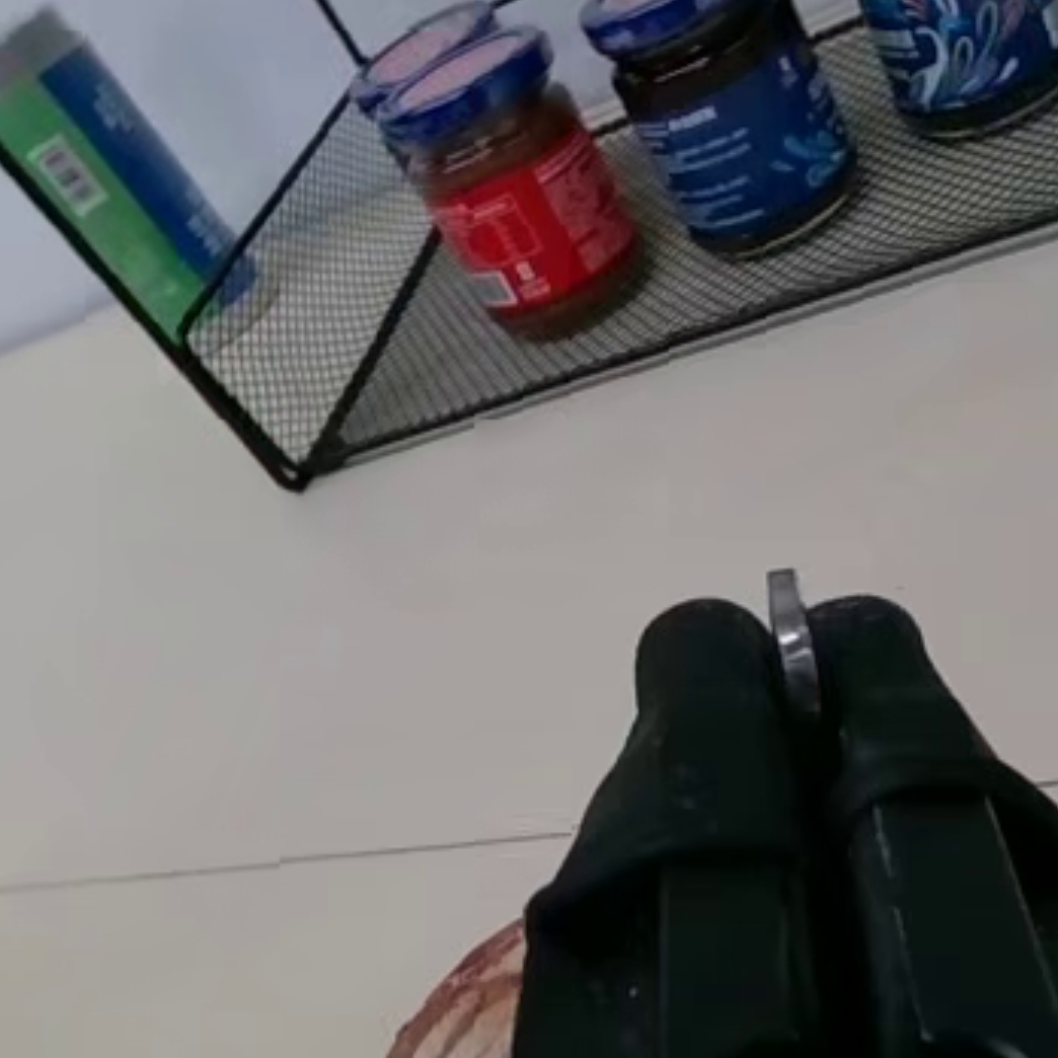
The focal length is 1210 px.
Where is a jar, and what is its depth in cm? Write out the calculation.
Position in the image: (725, 95)
Opposite edges: (640, 135), (809, 51)
Size in the image = sqrt((809 - 640)**2 + (135 - 51)**2) = 189 px
Physical size ~ 5.2 cm
Distance from the camera = focal length * physical size / size in the image = 1210 * 5.2 / 189 = 33.3 cm
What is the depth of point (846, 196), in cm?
36.0
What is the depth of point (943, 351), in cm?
29.4
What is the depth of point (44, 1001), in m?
0.280
